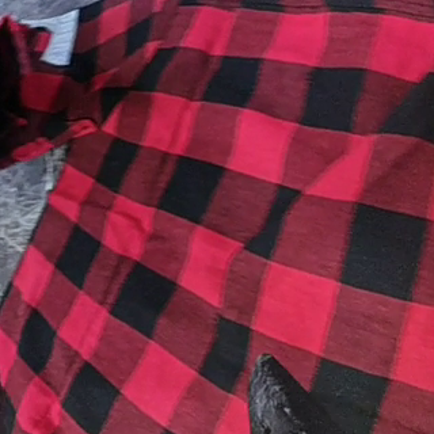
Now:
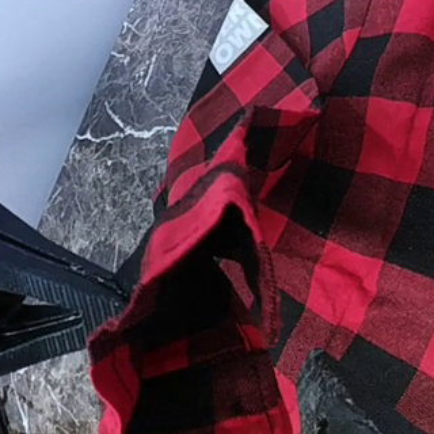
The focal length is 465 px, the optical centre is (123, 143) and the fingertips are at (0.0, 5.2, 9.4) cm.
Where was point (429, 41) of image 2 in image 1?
[206, 54]
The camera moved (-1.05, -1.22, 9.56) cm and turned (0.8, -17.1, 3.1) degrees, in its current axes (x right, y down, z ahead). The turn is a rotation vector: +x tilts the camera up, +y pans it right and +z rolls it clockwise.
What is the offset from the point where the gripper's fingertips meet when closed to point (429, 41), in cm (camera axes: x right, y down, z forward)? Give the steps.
Match in image 1: (206, 54)
Lens distortion: too large to triangulate
Depth ≈ 20.7 cm
Right of the camera ≈ 16.3 cm
Down from the camera ≈ -5.4 cm
Offset = (right, down, depth) - fingertips = (16.3, -5.4, 20.7) - (0.0, 5.2, 9.4) = (16.3, -10.6, 11.3) cm
Between the fingers? no
